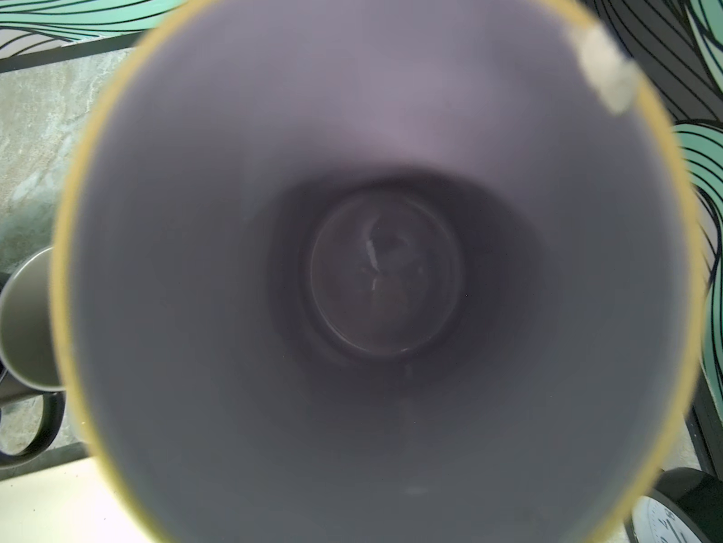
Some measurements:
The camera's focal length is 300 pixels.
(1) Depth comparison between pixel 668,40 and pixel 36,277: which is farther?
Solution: pixel 668,40
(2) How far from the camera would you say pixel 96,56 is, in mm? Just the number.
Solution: 347
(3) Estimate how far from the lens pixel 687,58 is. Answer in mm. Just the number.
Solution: 266
